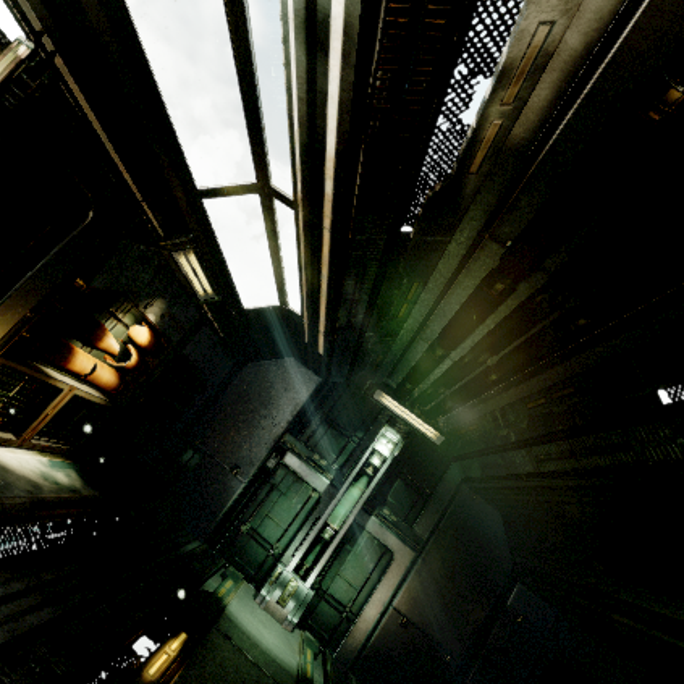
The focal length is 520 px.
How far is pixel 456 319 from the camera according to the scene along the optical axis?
20.1 feet

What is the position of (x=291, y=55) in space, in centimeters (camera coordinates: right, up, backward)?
(-32, 180, -306)

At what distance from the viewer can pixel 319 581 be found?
35.2ft

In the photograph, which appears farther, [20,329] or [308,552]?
[308,552]

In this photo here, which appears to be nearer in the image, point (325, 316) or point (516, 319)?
point (516, 319)

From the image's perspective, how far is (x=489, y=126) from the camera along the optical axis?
3.33 meters

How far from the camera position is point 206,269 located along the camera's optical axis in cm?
646

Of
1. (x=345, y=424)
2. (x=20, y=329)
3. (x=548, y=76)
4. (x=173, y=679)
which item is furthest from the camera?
(x=345, y=424)

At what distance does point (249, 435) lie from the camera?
1134cm

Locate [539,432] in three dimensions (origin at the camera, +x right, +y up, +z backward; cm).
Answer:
(263, -117, -717)

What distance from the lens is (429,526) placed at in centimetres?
1108

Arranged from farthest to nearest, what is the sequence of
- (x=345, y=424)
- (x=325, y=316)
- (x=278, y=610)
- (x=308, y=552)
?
(x=345, y=424) > (x=308, y=552) > (x=278, y=610) > (x=325, y=316)

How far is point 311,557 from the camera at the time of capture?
10.4m

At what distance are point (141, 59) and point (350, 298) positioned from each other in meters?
3.84

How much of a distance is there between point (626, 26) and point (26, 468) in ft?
21.4

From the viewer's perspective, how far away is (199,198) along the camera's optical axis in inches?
196

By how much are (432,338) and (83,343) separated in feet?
16.1

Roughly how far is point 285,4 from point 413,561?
410 inches

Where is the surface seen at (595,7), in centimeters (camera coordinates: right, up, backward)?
(125, 165, -241)

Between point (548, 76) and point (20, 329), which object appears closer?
point (548, 76)

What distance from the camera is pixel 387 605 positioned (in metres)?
10.7

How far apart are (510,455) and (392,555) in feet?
13.2

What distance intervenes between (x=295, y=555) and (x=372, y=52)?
9.68 meters
